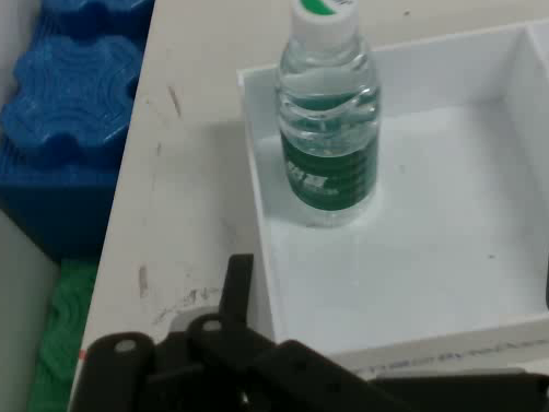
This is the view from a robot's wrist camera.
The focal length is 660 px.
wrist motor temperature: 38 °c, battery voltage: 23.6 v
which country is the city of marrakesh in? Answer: marrakesh is in morocco.
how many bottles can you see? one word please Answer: one
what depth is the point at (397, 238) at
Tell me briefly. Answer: Its depth is about 17.4 inches.
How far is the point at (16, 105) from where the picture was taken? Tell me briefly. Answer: 22.4 inches, roughly.
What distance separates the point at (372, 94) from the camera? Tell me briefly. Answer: Its depth is about 13.7 inches.
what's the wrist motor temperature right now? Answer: 38 °c
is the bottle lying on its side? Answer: no, it's upright
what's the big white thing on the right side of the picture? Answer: an open white box or tray
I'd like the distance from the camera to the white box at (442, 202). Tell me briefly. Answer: I'd say 17.8 inches.
